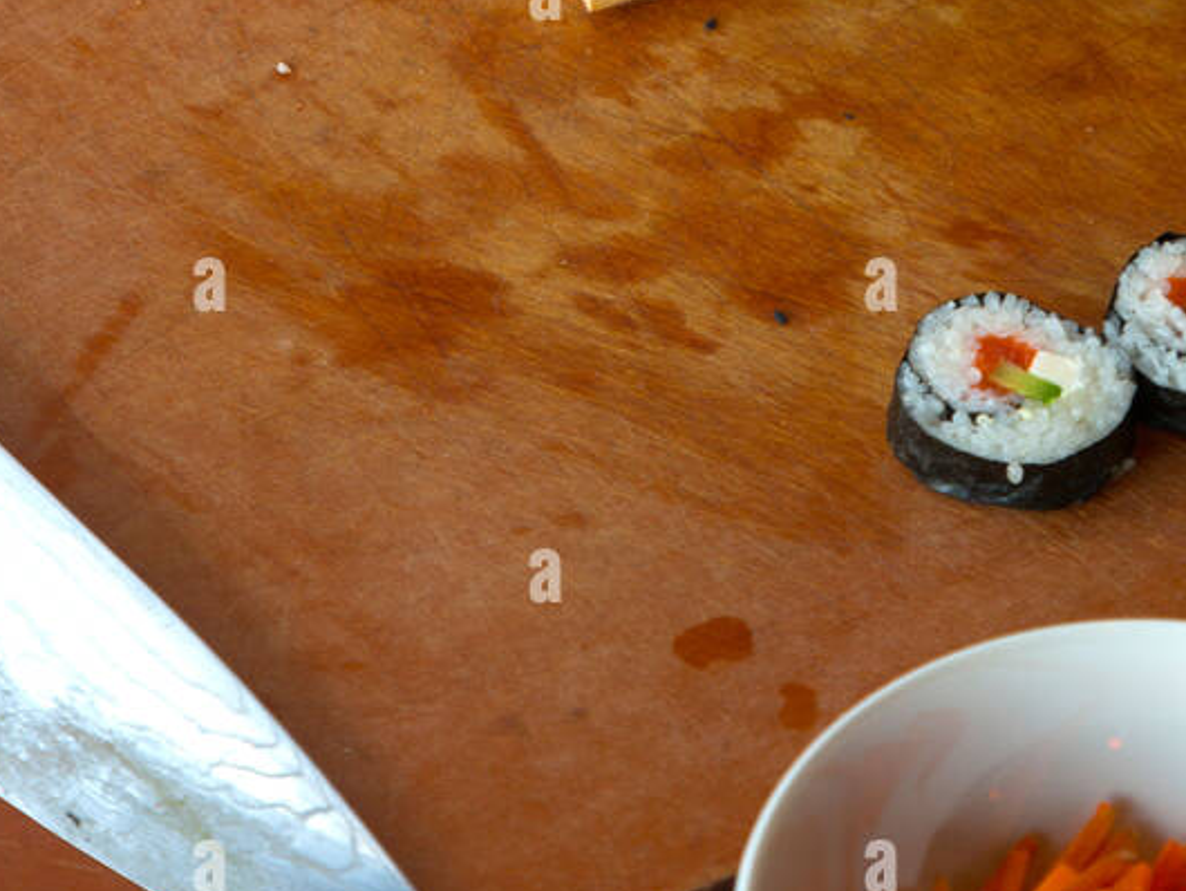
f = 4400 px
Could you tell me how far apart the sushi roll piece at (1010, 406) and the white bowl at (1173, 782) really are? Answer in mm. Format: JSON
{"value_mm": 102}
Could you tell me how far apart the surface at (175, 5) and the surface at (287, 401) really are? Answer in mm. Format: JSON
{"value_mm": 114}
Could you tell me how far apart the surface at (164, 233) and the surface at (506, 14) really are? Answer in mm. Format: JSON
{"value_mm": 92}
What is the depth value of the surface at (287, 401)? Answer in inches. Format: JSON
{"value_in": 33.7}
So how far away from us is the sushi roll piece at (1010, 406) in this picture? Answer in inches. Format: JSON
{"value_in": 32.8}
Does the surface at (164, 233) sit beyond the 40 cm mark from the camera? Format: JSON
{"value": true}
